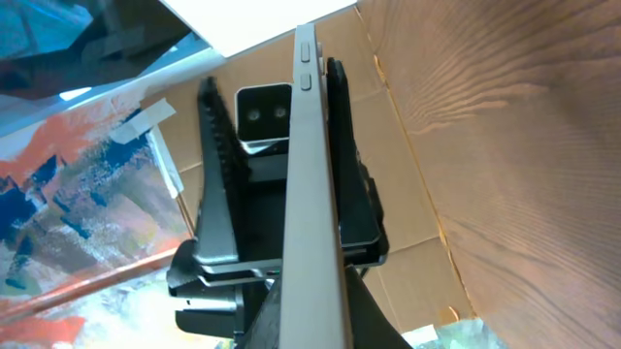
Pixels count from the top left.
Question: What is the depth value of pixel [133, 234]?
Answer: It's roughly 82.6 centimetres from the lens.

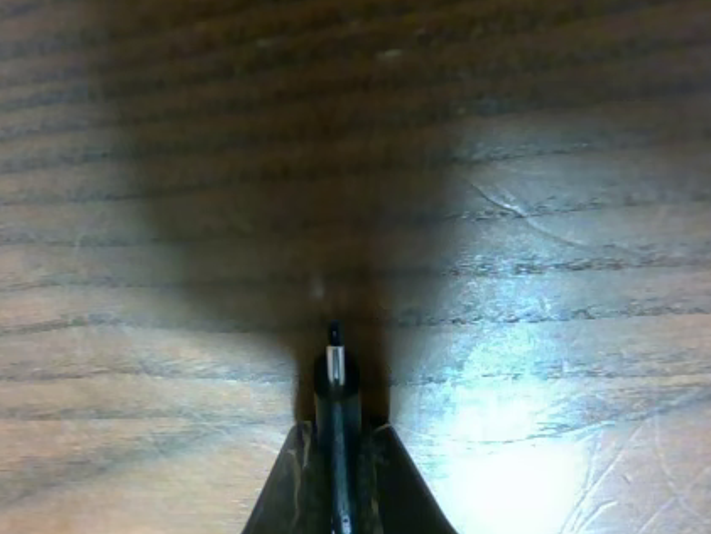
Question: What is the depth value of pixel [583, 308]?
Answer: It's roughly 7.6 centimetres from the lens.

